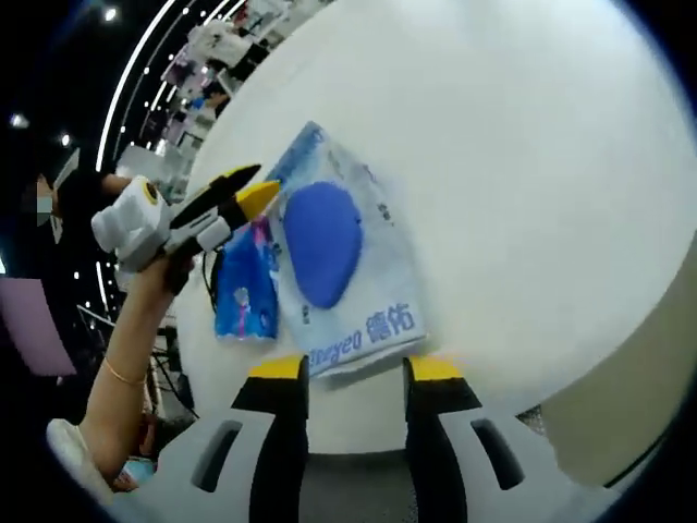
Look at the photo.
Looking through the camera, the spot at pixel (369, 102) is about 7.5 inches away.
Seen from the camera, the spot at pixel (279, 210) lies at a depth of 8.9 inches.
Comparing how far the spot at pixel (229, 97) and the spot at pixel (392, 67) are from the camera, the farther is the spot at pixel (229, 97).
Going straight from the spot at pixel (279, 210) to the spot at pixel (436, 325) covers 7.2 inches.
